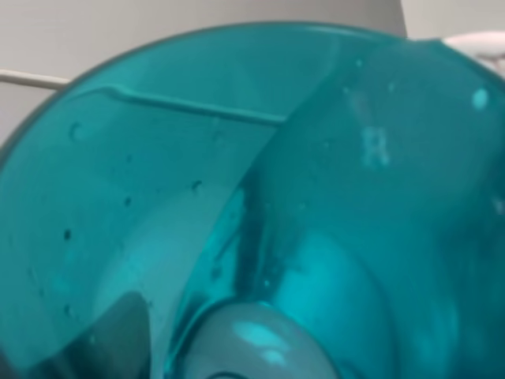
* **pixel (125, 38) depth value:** 30.0cm
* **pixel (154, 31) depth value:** 31.2cm
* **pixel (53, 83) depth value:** 27.5cm
